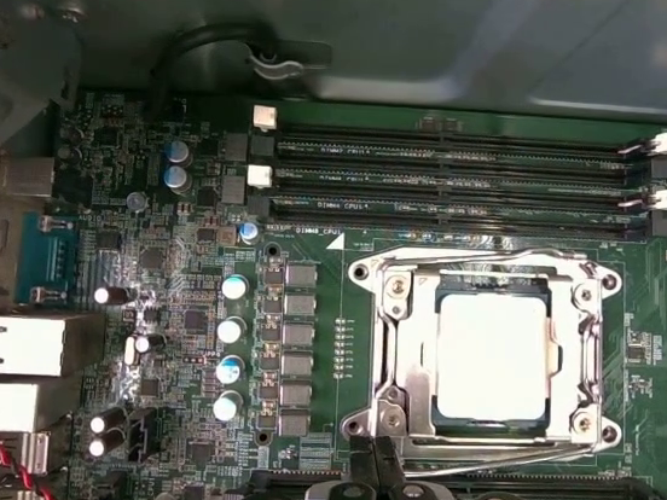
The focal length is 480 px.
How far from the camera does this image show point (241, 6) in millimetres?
128

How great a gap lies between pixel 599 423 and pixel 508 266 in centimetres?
6.5

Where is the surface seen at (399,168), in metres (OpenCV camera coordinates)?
(0.024, -0.030, 0.176)

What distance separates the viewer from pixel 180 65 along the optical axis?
15.9 cm

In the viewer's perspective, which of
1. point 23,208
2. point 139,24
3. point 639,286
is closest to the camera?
point 139,24

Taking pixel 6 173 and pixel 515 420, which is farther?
pixel 515 420

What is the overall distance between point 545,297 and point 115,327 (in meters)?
0.154

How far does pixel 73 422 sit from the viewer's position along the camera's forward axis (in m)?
0.167

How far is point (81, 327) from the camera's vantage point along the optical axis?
15.2cm

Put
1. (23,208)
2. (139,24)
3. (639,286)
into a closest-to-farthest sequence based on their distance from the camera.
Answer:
(139,24)
(23,208)
(639,286)

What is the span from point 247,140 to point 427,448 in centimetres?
12.7

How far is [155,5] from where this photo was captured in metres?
0.126

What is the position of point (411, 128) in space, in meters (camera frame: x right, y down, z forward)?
(0.029, -0.046, 0.178)

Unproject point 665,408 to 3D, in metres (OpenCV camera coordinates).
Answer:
(0.124, 0.060, 0.175)

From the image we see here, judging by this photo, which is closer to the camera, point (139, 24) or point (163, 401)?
point (139, 24)

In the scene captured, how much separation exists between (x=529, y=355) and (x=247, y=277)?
0.342 ft

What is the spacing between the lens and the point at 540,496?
0.544ft

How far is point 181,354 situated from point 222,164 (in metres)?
0.070

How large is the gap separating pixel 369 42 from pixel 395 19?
0.014 metres

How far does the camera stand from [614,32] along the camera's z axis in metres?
0.127

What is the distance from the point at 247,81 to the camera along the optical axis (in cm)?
16.9

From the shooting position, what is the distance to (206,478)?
167 millimetres
